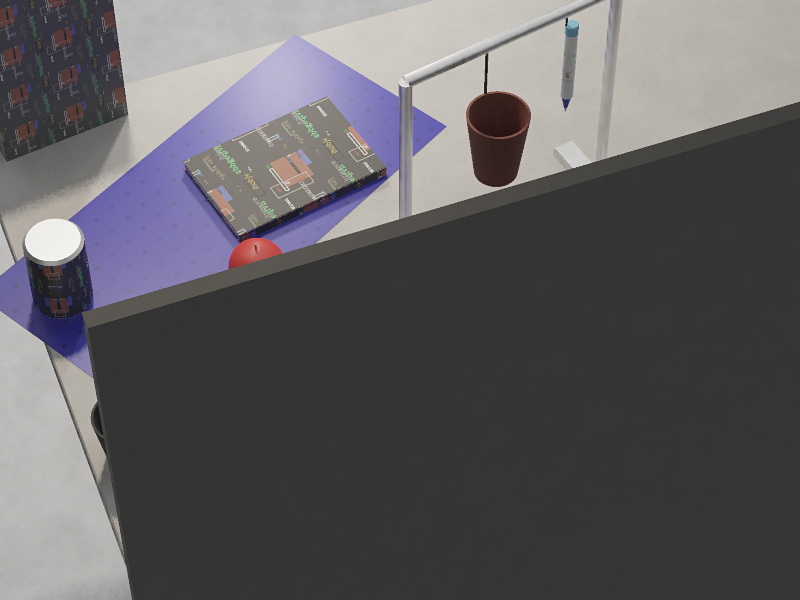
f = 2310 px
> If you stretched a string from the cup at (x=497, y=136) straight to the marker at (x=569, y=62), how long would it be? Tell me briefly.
approx 12 centimeters
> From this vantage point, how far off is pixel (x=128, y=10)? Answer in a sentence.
It's about 442 centimeters away.
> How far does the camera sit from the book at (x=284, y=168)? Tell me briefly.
296 centimeters or so.
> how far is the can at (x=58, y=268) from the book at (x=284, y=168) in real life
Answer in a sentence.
They're about 36 centimeters apart.
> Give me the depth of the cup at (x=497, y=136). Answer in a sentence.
I'd say 273 centimeters.
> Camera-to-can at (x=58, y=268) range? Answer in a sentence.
Its depth is about 275 centimeters.
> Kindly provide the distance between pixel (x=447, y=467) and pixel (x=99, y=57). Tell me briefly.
roughly 76 centimeters
